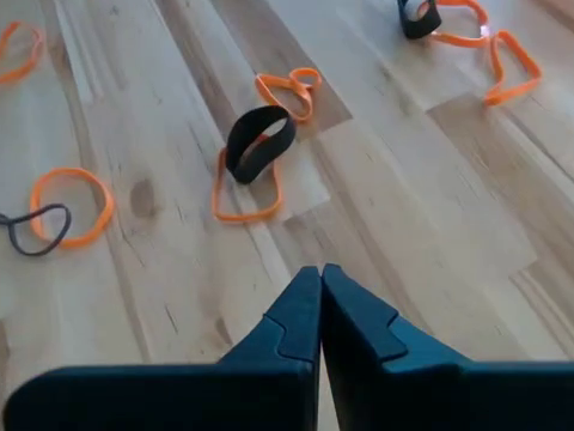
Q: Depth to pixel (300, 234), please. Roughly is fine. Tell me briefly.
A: Pixel (300, 234) sits about 23cm away.
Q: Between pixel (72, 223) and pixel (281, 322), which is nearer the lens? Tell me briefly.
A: The closer one is pixel (281, 322).
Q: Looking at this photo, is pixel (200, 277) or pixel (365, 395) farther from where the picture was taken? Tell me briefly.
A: I'd go with pixel (200, 277).
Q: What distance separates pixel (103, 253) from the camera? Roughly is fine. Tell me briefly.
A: That's 24cm.
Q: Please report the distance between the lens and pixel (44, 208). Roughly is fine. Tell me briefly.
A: Approximately 26cm.
